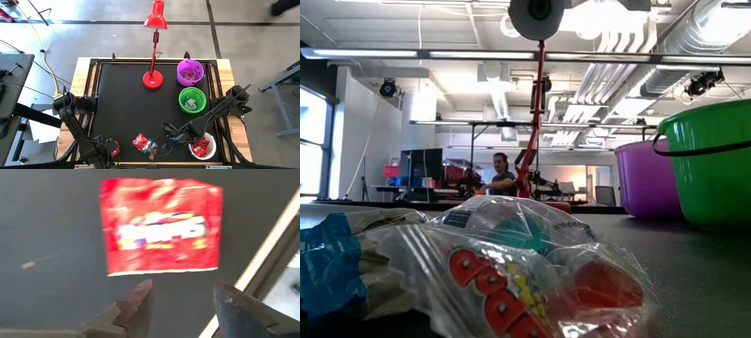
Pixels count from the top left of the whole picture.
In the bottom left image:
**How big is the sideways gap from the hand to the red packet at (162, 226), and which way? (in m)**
My estimate is 0.015 meters left.

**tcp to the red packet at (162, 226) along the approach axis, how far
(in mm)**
Roughly 41 millimeters.

